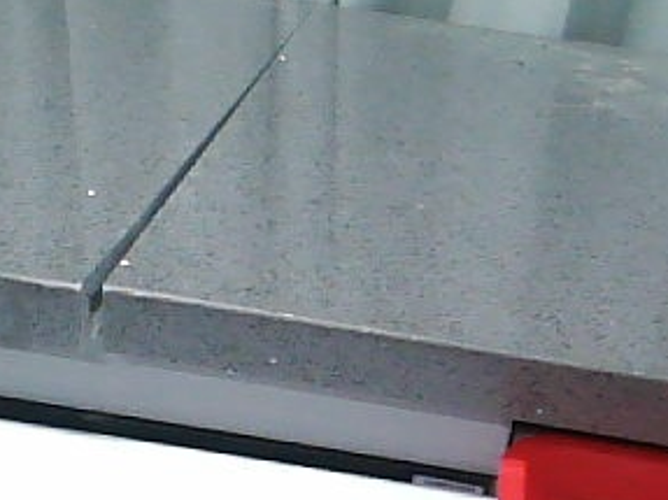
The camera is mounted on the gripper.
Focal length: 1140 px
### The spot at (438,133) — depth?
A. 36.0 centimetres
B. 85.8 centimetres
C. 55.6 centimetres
B.

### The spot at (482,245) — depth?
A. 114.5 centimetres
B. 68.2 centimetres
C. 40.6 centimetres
B.

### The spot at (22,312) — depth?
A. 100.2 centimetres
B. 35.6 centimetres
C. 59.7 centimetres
C.

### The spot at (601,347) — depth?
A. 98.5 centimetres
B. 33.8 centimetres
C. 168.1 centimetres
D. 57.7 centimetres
D.

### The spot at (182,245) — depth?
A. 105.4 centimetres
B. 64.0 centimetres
B.

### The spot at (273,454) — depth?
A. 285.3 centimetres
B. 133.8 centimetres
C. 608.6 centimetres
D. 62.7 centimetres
D.

